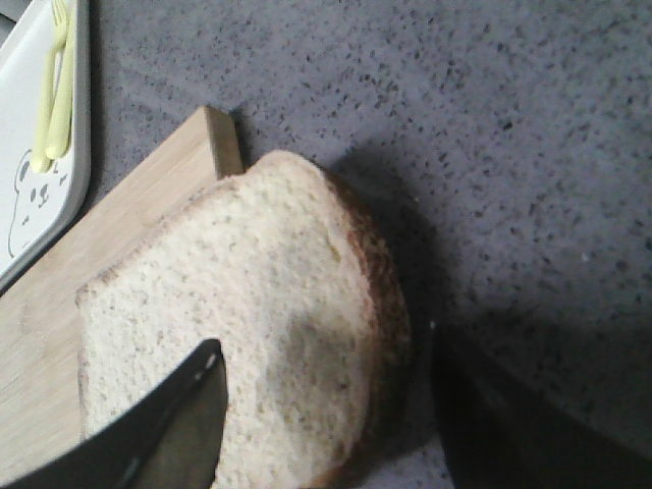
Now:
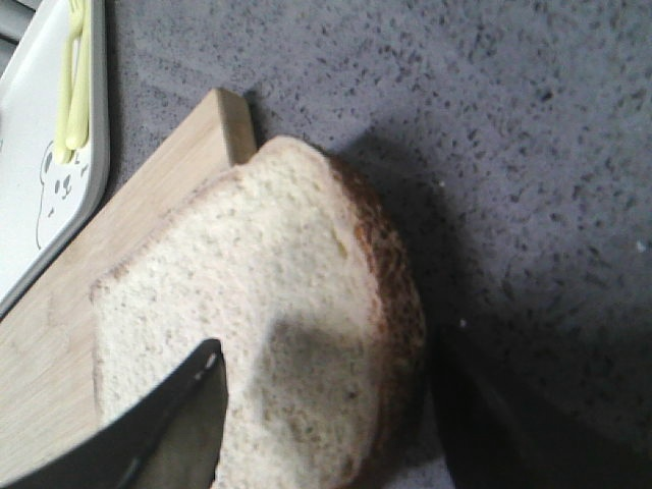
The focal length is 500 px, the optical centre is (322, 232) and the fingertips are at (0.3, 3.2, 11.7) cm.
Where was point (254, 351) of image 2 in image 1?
[248, 349]
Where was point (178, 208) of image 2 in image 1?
[173, 215]
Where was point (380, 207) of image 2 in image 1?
[369, 217]
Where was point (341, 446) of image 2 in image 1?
[333, 433]
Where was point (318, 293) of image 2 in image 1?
[312, 294]
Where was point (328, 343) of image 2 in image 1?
[321, 339]
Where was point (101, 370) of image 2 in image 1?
[87, 372]
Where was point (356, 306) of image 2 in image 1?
[348, 304]
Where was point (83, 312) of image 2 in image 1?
[60, 318]
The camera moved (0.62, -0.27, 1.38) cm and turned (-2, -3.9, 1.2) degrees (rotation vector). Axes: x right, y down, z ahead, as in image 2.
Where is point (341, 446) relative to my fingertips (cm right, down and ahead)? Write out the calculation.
Same point in image 1: (333, 433)
Lens distortion: small
Without the rotation = (333, 433) rotated by (2, 3.9, -1.2) degrees = (371, 413)
Shift in y = 413 - 446 = -33 px
Pixels from centre = 413 - 232 = 181 px
Depth = (focal length · move down - pixels from centre · move ahead) / shift = (500 · (-0.27) - 181 · 1.38) / (-33) = (-135 - 249.78) / (-33) = -384.78 / (-33) = 11.7 cm
Right of the camera = (x - centre x) · depth / focal length = (341 - 322) · 11.7 / 500 = 0.4 cm
Down from the camera = (y - centre y) · depth / focal length = (446 - 232) · 11.7 / 500 = 5.0 cm
From the fingertips = (right, down, depth) - fingertips = (0.4, 5.0, 11.7) - (0.3, 3.2, 11.7) = (0.1, 1.8, 0.0) cm
Would the fingertips close on that exact spot? maybe
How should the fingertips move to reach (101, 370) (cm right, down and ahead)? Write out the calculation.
Same point in image 1: (87, 372)
Lens distortion: small
Without the rotation = (87, 372) rotated by (2, 3.9, -1.2) degrees = (132, 354)
Shift in x = 132 - 101 = 31 px
Pixels from centre = 132 - 322 = -190 px
Depth = (focal length · move right - pixels from centre · move ahead) / shift = (500 · 0.62 - (-190) · 1.38) / 31 = (310 - (-262.2)) / 31 = 572.2 / 31 = 18.5 cm
Right of the camera = (x - centre x) · depth / focal length = (101 - 322) · 18.5 / 500 = -8.2 cm
Down from the camera = (y - centre y) · depth / focal length = (370 - 232) · 18.5 / 500 = 5.1 cm
From the fingertips = (right, down, depth) - fingertips = (-8.2, 5.1, 18.5) - (0.3, 3.2, 11.7) = (-8.5, 1.9, 6.8) cm
Would the fingertips close on that exact spot? no
